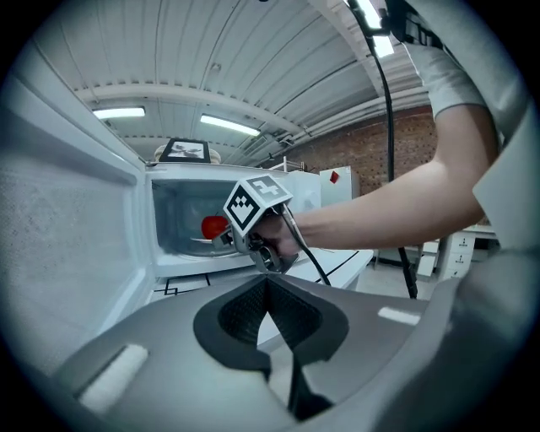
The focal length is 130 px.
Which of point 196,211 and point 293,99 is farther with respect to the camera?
point 293,99

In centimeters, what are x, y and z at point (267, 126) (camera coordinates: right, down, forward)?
(-0.6, -200.8, 259.0)

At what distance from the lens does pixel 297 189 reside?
32.6 cm

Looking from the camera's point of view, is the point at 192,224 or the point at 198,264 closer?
the point at 198,264

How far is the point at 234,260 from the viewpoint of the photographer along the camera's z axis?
0.955 ft

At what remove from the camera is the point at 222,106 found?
172.7cm

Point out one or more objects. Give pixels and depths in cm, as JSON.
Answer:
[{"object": "apple", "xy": [214, 225], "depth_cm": 33.0}]

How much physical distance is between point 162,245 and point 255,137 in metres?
3.429

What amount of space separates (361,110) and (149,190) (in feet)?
8.876

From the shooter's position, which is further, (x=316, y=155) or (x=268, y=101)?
(x=316, y=155)

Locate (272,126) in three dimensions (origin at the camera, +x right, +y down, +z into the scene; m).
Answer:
(0.091, -2.012, 2.594)

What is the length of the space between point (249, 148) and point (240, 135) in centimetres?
53.9

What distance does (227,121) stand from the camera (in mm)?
1957

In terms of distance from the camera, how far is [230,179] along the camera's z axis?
27.4cm

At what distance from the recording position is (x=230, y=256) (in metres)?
0.289

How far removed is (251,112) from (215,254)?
8.426 ft

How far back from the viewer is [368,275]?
1398 mm

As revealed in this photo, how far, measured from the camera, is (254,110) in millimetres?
1951
